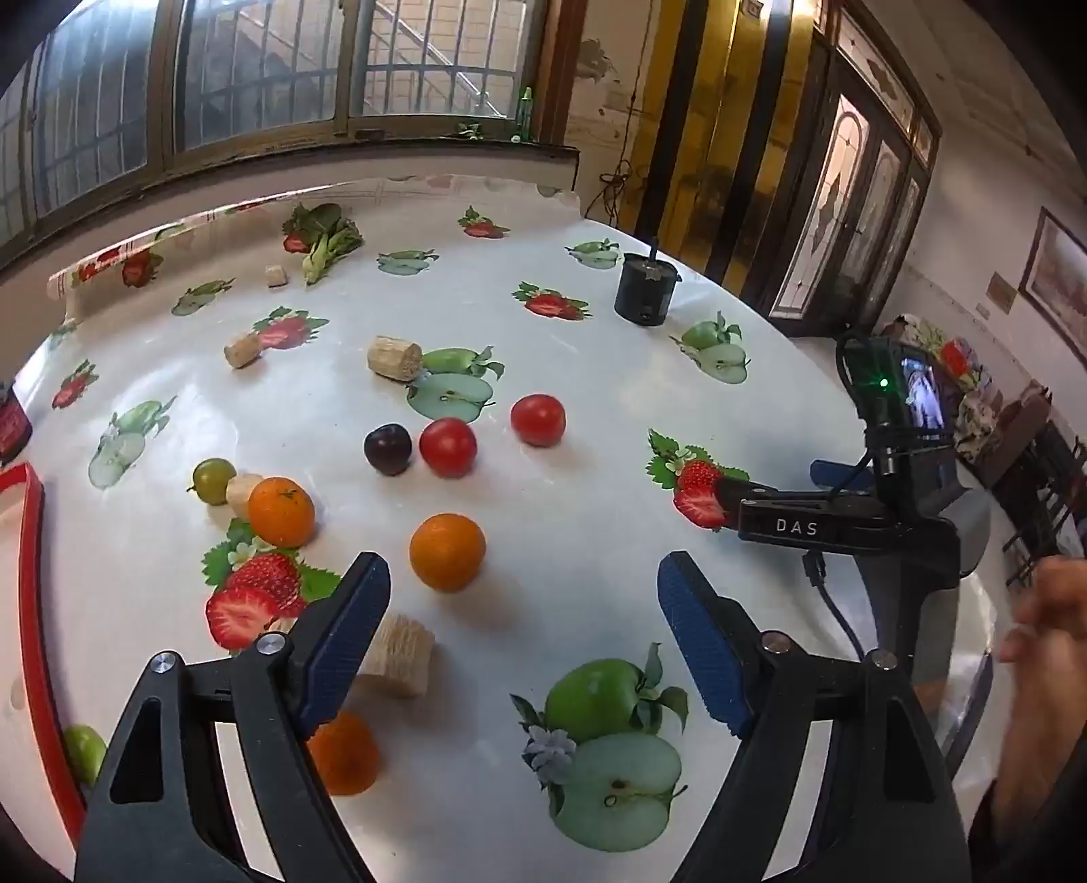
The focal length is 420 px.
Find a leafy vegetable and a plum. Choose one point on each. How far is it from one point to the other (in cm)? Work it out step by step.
Leafy vegetable: pixel (325, 239), depth ≈ 41.8 cm
Plum: pixel (387, 448), depth ≈ 22.1 cm
Offset across the image ≈ 29.6 cm
Depth offset = 41.8 − 22.1 = 19.7 cm
Distance = √(offset across the image² + depth offset²) = √(29.6² + 19.7²) = 35.6 cm
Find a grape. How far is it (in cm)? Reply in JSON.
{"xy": [213, 480], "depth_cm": 19.0}
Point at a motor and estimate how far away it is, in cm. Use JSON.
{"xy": [645, 290], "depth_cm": 34.4}
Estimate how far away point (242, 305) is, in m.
0.366
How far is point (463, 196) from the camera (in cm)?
55.9
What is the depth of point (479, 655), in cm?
16.6
